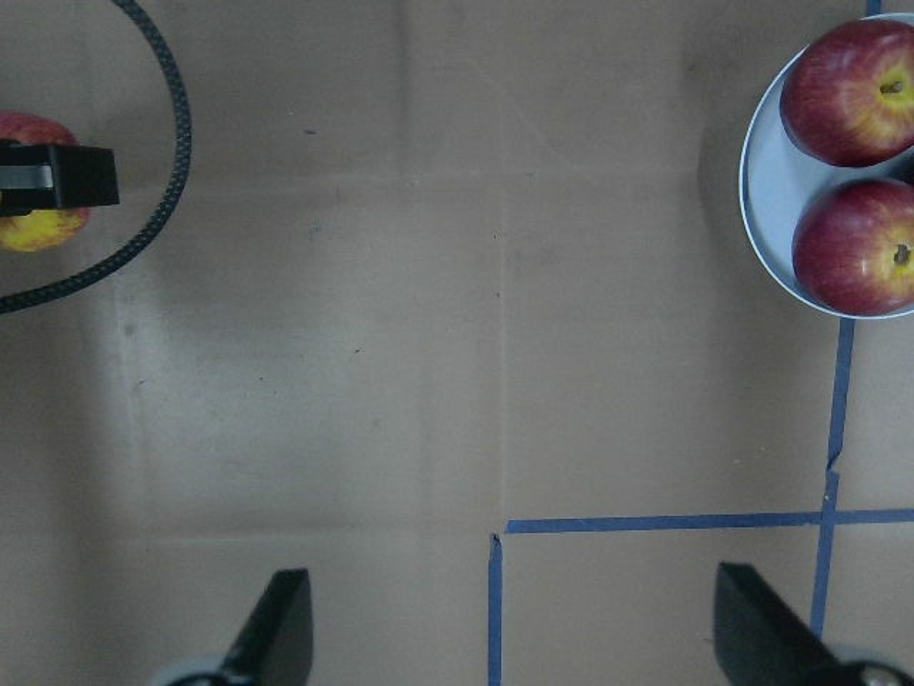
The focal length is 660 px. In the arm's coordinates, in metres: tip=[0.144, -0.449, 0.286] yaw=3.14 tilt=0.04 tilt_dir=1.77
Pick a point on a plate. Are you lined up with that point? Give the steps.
Plate: pixel (779, 177)
Where the gripper would land: (476, 375)
Gap right in the image ≈ 0.193 m
Gap up in the image ≈ 0.125 m
Image right, in the arm's axes = (cos(yaw), sin(yaw)) = (cos(3.14), sin(3.14)) = (-1.000, 0.002)
Image up, in the arm's axes = (-sin(yaw), cos(yaw)) = (-0.002, -1.000)
Move = gap right * image right + gap up * image up = 0.193 * (-1.000, 0.002) + 0.125 * (-0.002, -1.000) = (-0.193, -0.125) m
New position = tip + move = (0.144, -0.449) + (-0.193, -0.125) = (-0.049, -0.574) m
Distance to move = sqrt((-0.193)^2 + (-0.125)^2) = 0.230 m
Lined up (within 0.02 m)? 0.230 >= 0.02, so no
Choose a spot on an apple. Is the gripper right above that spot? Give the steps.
Apple: pixel (849, 86)
Where the gripper would land: (476, 375)
Gap right in the image ≈ 0.198 m
Gap up in the image ≈ 0.165 m
Image right, in the arm's axes = (cos(yaw), sin(yaw)) = (cos(3.14), sin(3.14)) = (-1.000, 0.002)
Image up, in the arm's axes = (-sin(yaw), cos(yaw)) = (-0.002, -1.000)
Move = gap right * image right + gap up * image up = 0.198 * (-1.000, 0.002) + 0.165 * (-0.002, -1.000) = (-0.198, -0.165) m
New position = tip + move = (0.144, -0.449) + (-0.198, -0.165) = (-0.054, -0.614) m
Distance to move = sqrt((-0.198)^2 + (-0.165)^2) = 0.258 m
Lined up (within 0.02 m)? 0.258 >= 0.02, so no
